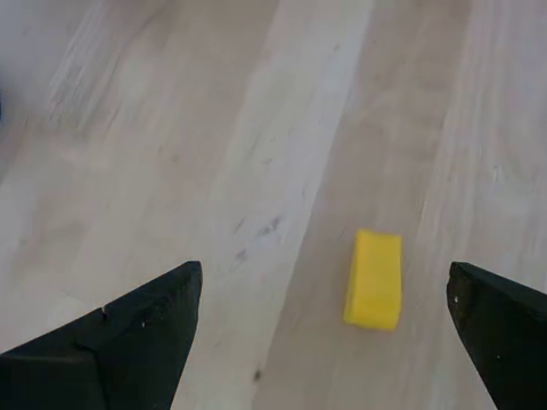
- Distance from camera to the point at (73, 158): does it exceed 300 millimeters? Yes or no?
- No.
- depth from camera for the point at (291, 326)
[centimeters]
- 15.4 centimeters.
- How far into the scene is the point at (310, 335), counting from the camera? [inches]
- 6.0 inches.
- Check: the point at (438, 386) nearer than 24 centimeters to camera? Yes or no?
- Yes.
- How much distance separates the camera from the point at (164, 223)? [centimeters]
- 16.6 centimeters.
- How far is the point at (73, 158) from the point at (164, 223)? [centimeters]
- 5.4 centimeters.
